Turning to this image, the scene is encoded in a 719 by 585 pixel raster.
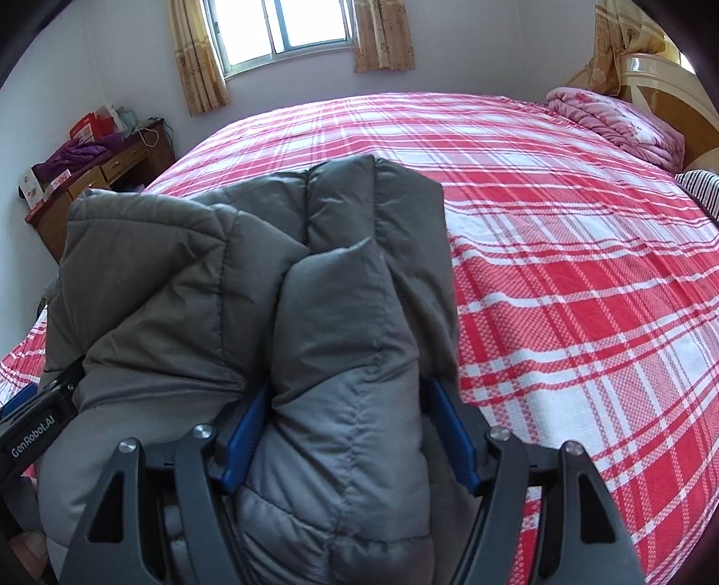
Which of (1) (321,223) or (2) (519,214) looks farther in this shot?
(2) (519,214)

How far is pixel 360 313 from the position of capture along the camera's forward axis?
9.0cm

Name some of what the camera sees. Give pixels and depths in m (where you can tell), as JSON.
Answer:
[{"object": "puffy jacket", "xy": [251, 288], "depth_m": 0.098}, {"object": "pink blanket", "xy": [618, 124]}, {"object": "headboard", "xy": [663, 84]}]

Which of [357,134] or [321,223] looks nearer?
[321,223]

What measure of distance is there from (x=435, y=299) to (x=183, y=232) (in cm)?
10.5

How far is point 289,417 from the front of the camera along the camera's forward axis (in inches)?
3.33

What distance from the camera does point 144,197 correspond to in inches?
3.46

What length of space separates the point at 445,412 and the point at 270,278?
81mm

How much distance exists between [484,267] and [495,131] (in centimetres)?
43.3

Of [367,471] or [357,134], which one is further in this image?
[357,134]

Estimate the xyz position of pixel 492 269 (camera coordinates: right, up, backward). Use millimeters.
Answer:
(96, 17, -184)

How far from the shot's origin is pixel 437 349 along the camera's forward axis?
10.6 centimetres

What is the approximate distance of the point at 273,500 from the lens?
0.066 m

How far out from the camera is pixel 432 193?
12.3 centimetres

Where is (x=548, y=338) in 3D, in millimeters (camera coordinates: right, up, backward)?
(116, -26, -140)

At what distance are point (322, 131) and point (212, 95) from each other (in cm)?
160.4

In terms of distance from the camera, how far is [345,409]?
7.9 centimetres

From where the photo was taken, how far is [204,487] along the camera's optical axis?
4.6 cm
